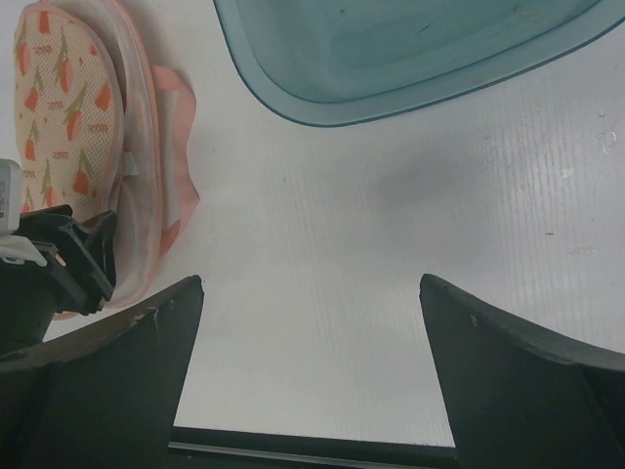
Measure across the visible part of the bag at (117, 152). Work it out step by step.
True size ≈ 16.8 cm
Edge pixels: (22, 155), (186, 150)
Size in the image = √((186 - 22)² + (155 - 150)²) = 164 px
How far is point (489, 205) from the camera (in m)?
0.282
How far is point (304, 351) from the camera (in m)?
0.367
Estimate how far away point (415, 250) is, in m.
0.308
